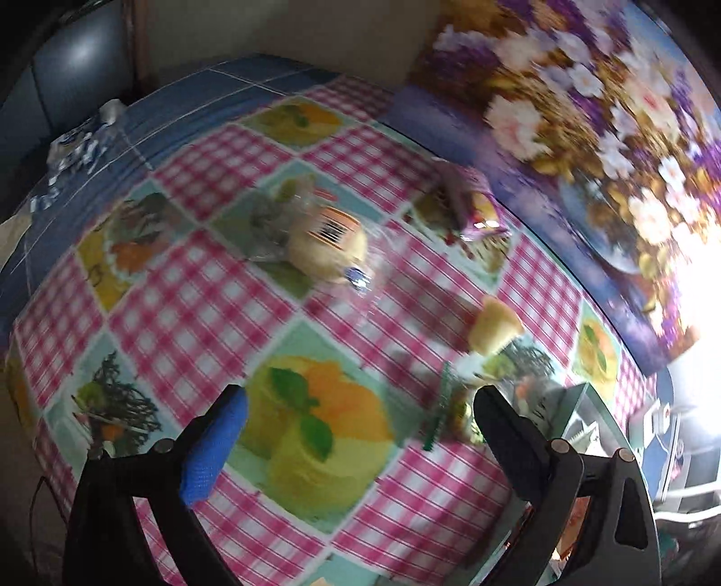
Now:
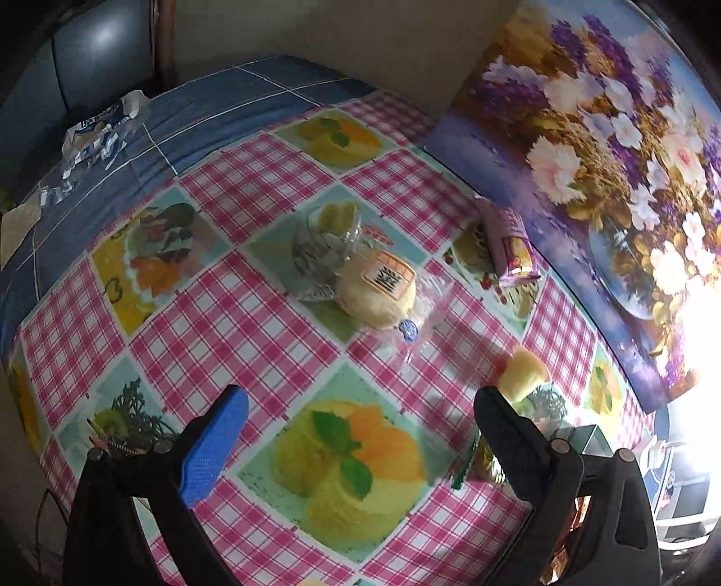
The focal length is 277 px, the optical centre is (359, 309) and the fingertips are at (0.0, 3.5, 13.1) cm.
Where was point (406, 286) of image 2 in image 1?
[352, 236]
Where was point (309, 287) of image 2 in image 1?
[261, 248]
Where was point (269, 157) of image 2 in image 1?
[234, 145]
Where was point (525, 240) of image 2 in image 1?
[489, 196]
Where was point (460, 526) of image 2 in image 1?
[439, 494]
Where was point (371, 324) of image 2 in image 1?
[322, 278]
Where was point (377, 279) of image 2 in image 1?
[321, 232]
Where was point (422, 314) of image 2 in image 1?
[375, 267]
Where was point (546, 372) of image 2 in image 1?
[521, 325]
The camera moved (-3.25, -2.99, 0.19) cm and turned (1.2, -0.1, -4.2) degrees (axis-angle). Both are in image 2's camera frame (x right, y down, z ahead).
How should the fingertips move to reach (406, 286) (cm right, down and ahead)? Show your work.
Same point in image 1: (352, 236)
Lens distortion: small
With the camera's turn undone = (352, 236) rotated by (-1.2, 0.1, 4.2) degrees = (358, 242)
Disparity in x = 358 − 406 = -48 px
Pixels from centre = 358 − 359 = -1 px
Depth = (focal length × move right − pixels from centre × move ahead) ÷ disparity = (277 × (-3.25) − (-1) × 0.19) ÷ (-48) = (-900.25 − (-0.19)) ÷ (-48) = -900.06 ÷ (-48) = 18.8 cm
Right of the camera = (x − centre x) × depth ÷ focal length = (406 − 359) × 18.8 ÷ 277 = 3.2 cm
Down from the camera = (y − centre y) × depth ÷ focal length = (286 − 309) × 18.8 ÷ 277 = -1.6 cm
Offset = (right, down, depth) − fingertips = (3.2, -1.6, 18.8) − (0.0, 3.5, 13.1) = (3.2, -5.1, 5.7) cm
Between the fingers? no
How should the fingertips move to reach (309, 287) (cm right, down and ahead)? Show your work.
Same point in image 1: (261, 248)
Lens distortion: too large to triangulate
Depth by eye ≈ 21.3 cm
Right of the camera = (x − centre x) × depth ÷ focal length = (309 − 359) × 21.3 ÷ 277 = -3.8 cm
Down from the camera = (y − centre y) × depth ÷ focal length = (287 − 309) × 21.3 ÷ 277 = -1.7 cm
Offset = (right, down, depth) − fingertips = (-3.8, -1.7, 21.3) − (0.0, 3.5, 13.1) = (-3.8, -5.2, 8.2) cm
Between the fingers? no
